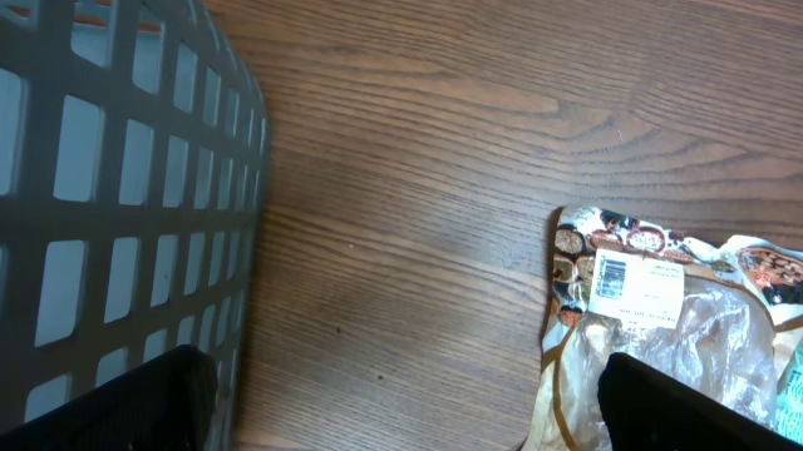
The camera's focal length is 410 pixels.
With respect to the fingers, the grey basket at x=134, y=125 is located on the left.
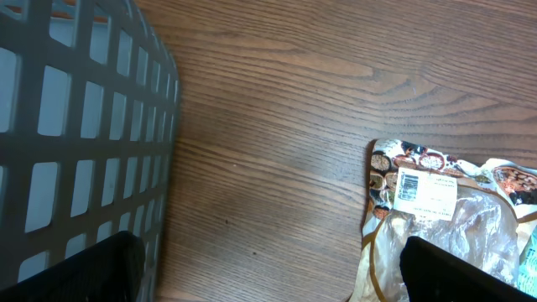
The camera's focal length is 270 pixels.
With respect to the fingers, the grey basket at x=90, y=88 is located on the left.
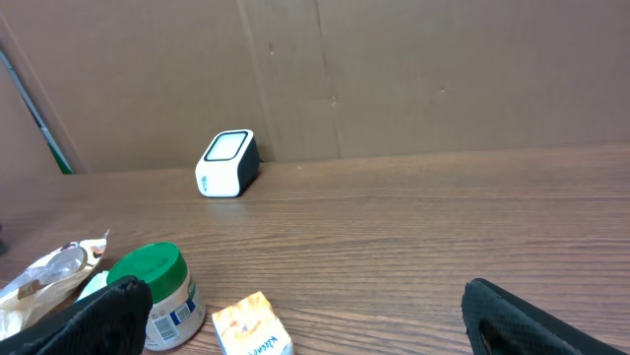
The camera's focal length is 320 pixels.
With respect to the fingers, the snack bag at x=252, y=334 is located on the left.
